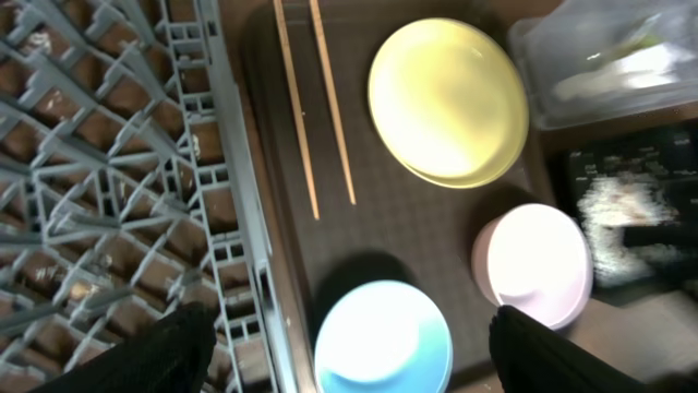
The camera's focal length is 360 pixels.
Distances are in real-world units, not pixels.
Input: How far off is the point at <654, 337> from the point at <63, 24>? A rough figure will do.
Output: 70 centimetres.
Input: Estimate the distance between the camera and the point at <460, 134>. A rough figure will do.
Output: 39 centimetres.
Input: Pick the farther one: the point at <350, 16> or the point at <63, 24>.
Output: The point at <350, 16>.
